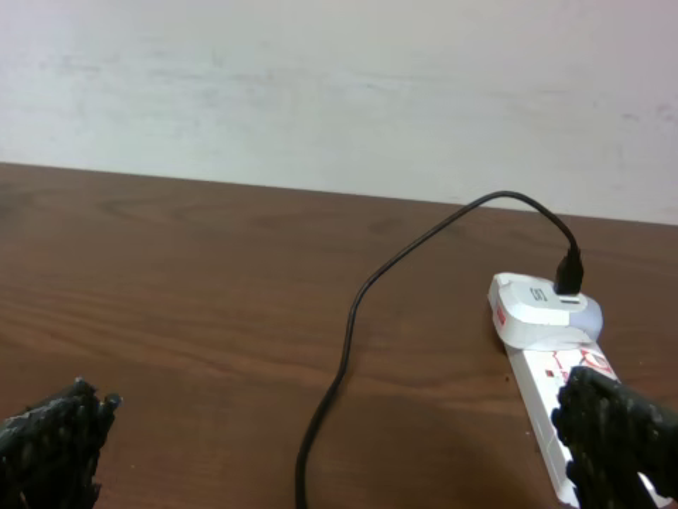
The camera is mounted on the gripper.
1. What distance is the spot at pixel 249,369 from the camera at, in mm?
331
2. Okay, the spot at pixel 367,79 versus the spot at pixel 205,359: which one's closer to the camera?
spot at pixel 205,359
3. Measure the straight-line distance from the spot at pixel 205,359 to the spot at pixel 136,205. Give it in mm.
294
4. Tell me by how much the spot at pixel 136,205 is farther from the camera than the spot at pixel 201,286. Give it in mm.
133
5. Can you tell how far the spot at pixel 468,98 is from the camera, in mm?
553
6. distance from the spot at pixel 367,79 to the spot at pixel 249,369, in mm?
378
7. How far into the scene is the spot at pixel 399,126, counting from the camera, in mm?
575
